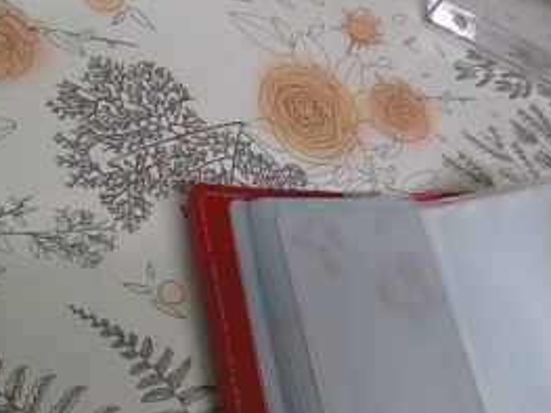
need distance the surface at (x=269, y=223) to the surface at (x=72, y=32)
85 millimeters
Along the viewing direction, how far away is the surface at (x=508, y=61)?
362 millimeters
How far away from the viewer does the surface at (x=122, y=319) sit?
225 millimeters
